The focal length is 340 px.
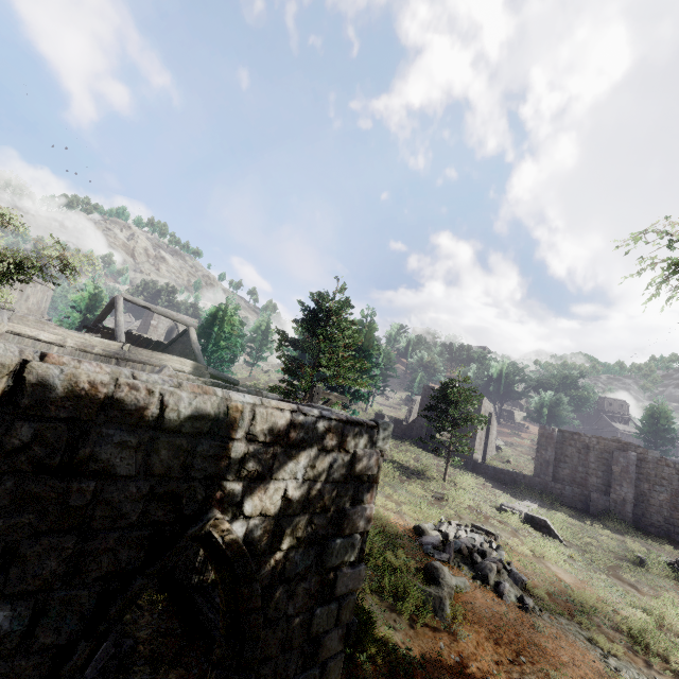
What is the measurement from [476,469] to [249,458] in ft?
104

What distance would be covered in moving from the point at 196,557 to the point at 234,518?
5.17 m

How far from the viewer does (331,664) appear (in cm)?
484

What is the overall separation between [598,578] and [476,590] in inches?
357

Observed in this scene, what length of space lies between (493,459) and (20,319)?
41002 mm

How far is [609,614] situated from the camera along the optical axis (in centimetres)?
1226

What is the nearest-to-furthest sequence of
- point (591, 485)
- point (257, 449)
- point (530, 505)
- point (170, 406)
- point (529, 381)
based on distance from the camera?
point (170, 406), point (257, 449), point (530, 505), point (591, 485), point (529, 381)

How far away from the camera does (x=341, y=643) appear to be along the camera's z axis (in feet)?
16.4

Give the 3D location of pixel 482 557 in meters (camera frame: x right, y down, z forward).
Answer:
(5.30, 8.09, 12.60)

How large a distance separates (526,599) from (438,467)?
16243 mm

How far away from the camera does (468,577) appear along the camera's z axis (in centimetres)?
1127

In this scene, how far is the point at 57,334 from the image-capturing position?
15547 mm

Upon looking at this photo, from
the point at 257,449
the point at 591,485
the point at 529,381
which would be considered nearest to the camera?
the point at 257,449

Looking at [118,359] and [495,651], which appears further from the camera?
[118,359]

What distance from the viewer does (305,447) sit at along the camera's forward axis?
173 inches

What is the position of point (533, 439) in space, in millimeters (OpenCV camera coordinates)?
(30993, 16048, 54344)

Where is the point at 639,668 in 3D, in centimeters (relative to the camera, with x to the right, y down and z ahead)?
(880, 967, 997)

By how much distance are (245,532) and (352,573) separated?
2.29 m

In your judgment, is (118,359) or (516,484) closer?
(118,359)

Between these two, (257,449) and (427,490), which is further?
(427,490)

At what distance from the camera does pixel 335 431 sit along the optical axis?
4809mm

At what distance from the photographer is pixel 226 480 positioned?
3.59 m

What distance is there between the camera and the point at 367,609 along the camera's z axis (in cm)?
755
